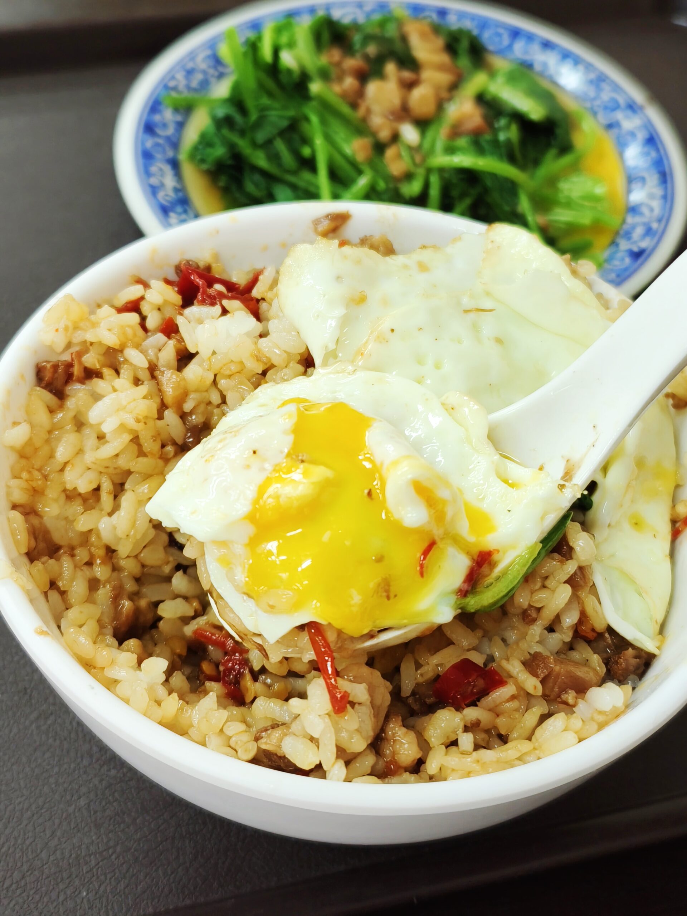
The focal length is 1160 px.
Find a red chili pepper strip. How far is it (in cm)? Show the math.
Location: (327, 667)
Opposite edges: (311, 620), (342, 712)
Span in pixels = sqrt((342 - 311)**2 + (712 - 620)**2) = 97 px
True span ~ 1.8 cm
Distance from the camera = focal length * true span / span in pixels = 1160 * 1.8 / 97 = 21.5 cm
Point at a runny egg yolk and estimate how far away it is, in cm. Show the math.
Location: (335, 531)
Opposite edges: (293, 405), (370, 628)
Span in pixels = sqrt((370 - 293)**2 + (628 - 405)**2) = 236 px
True span ~ 4.2 cm
Distance from the camera = focal length * true span / span in pixels = 1160 * 4.2 / 236 = 20.6 cm
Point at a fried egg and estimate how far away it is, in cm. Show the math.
Location: (497, 364)
Opposite edges: (318, 243), (670, 561)
Span in pixels = sqrt((670 - 318)**2 + (561 - 243)**2) = 474 px
True span ~ 10.0 cm
Distance from the camera = focal length * true span / span in pixels = 1160 * 10.0 / 474 = 24.5 cm
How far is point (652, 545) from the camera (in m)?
0.24
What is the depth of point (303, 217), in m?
0.28
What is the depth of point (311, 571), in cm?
20.6
